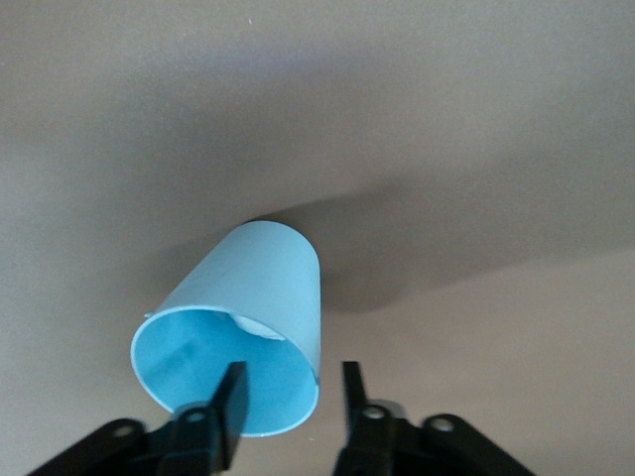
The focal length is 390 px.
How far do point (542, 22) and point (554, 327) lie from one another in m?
0.167

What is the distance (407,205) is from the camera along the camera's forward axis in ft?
0.648

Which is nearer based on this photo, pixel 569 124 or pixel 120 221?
pixel 569 124

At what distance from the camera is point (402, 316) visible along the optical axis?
23.7 cm

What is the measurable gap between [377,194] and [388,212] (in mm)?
12

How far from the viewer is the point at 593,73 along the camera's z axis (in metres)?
0.156

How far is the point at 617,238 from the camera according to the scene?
19.2cm

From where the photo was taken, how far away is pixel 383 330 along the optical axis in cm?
24.5

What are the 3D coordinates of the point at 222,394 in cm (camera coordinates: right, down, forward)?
(-3.4, 5.4, 13.3)

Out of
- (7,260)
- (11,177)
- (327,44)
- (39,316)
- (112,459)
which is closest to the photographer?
(112,459)

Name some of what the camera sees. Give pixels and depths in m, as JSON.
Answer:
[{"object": "cup", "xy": [257, 288], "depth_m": 0.149}]

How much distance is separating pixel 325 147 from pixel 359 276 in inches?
3.11

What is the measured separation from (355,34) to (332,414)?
0.846 ft

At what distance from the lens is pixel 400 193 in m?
0.195

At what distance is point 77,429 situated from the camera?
355mm

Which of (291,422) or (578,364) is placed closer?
(291,422)

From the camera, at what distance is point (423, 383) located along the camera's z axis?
267mm

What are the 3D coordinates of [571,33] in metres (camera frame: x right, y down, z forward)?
(0.099, -0.081, 0.149)
